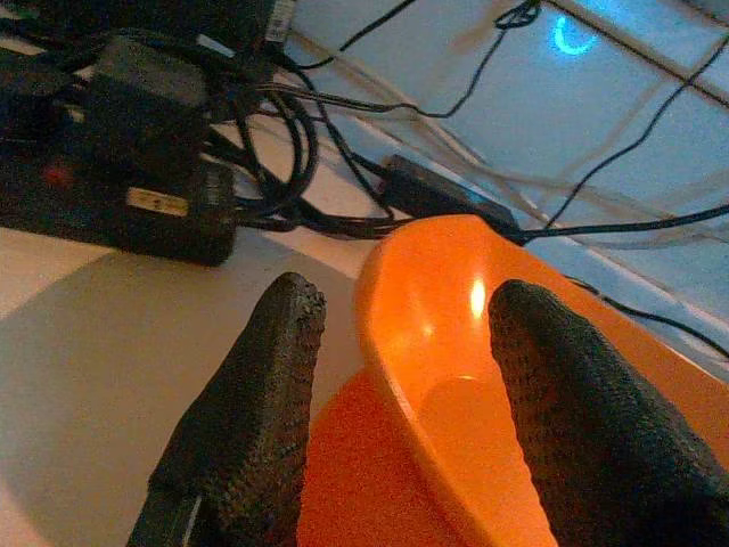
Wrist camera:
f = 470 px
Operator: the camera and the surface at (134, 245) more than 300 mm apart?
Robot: No.
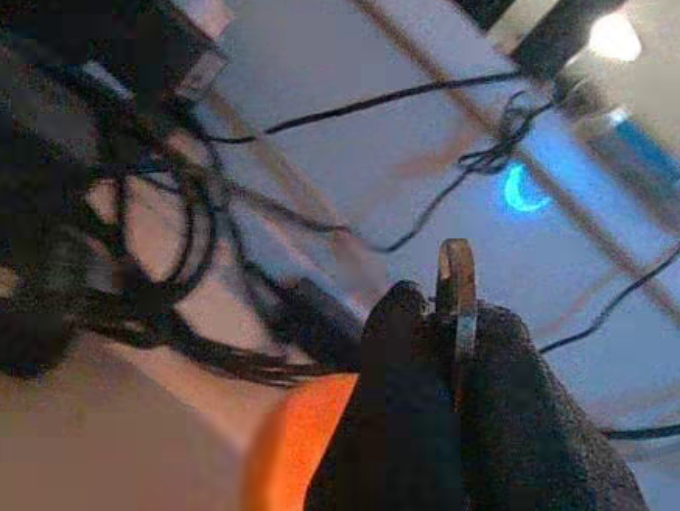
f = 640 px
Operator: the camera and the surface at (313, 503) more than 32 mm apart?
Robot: Yes.
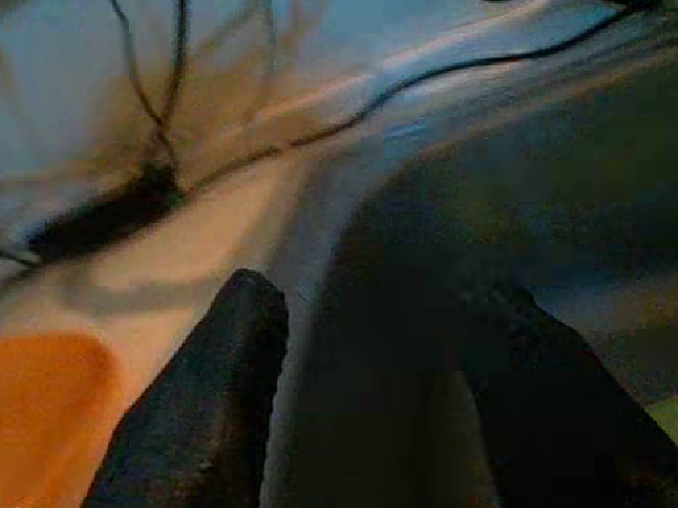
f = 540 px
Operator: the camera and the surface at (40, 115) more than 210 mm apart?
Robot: Yes.
